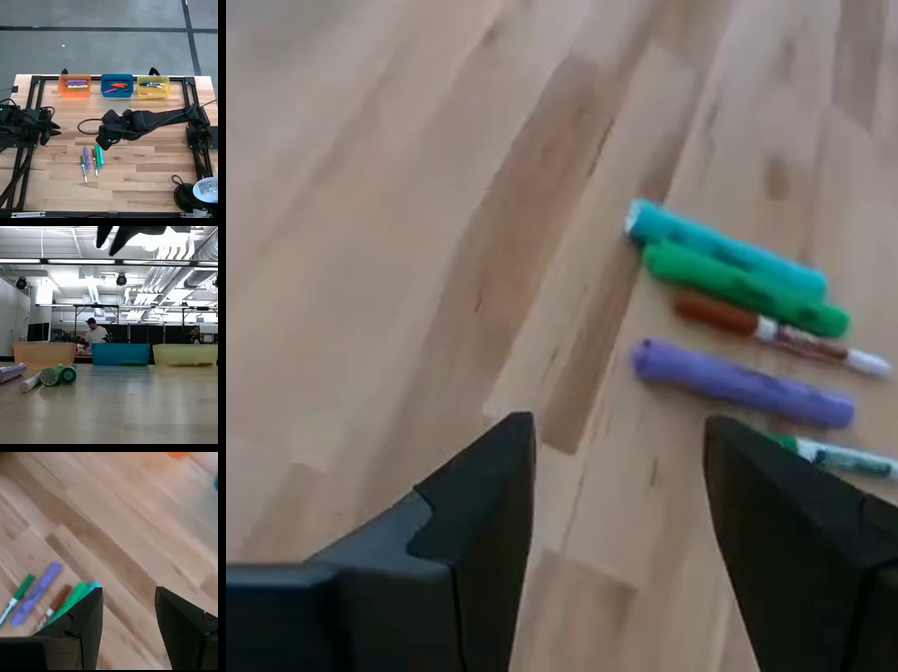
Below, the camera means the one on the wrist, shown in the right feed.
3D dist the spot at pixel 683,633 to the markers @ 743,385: 12 cm.
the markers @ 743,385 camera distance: 29 cm.
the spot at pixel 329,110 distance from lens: 29 cm.
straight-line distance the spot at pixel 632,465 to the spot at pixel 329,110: 22 cm.
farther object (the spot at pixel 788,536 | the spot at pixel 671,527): The spot at pixel 671,527.
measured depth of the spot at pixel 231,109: 27 cm.
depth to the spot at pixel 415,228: 28 cm.
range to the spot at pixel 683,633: 25 cm.
